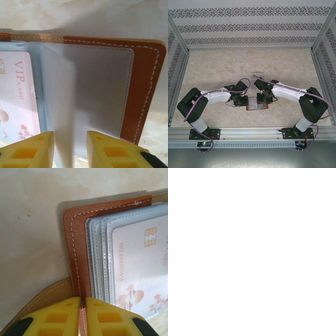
**Determine whether the upright grey-blue sleeve leaf near (63, 105) is within 7 centimeters of the end-effector fingertips. (Y/N)**
Y

